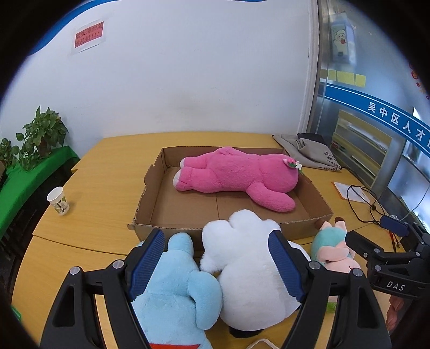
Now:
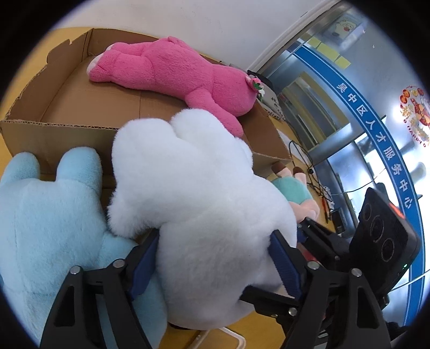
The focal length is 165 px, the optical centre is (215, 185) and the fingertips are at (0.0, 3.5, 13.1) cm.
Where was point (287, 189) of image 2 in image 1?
[325, 238]
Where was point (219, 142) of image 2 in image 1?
[250, 226]
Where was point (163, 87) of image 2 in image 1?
[228, 188]
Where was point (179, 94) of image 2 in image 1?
[241, 189]
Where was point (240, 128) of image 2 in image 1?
[291, 201]
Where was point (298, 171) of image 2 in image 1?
[338, 220]
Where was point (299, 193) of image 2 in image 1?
[335, 238]
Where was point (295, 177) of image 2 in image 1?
[335, 226]
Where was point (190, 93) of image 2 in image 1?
[247, 188]
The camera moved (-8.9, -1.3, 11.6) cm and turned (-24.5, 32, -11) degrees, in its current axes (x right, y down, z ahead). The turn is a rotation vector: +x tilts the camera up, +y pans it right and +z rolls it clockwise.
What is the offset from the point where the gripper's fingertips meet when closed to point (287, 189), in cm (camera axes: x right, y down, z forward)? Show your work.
In image 1: (325, 238)
Lens distortion: too large to triangulate
Depth by eye ≈ 24.3 cm
Right of the camera ≈ 11.3 cm
Down from the camera ≈ 0.6 cm
Offset = (right, down, depth) - fingertips = (11.3, 0.6, 24.3) - (0.0, 3.5, 13.1) = (11.3, -2.9, 11.2) cm
Between the fingers? no
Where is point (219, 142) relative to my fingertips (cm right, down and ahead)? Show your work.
In image 1: (250, 226)
Lens distortion: small
Corrected for the turn = (250, 226) rotated by (24.5, -32, 11) degrees = (152, 150)
Disparity in x = 152 - 219 = -67 px
Pixels from centre = 152 - 215 = -63 px
Depth = (focal length · move right - pixels from centre · move ahead) / disparity = (165 · (-8.9) - (-63) · 11.6) / (-67) = (-1468.5 - (-730.8)) / (-67) = -737.7 / (-67) = 11.0 cm
Right of the camera = (x - centre x) · depth / focal length = (219 - 215) · 11.0 / 165 = 0.3 cm
Down from the camera = (y - centre y) · depth / focal length = (142 - 185) · 11.0 / 165 = -2.9 cm
Offset = (right, down, depth) - fingertips = (0.3, -2.9, 11.0) - (0.0, 3.5, 13.1) = (0.3, -6.4, -2.1) cm
Between the fingers? no
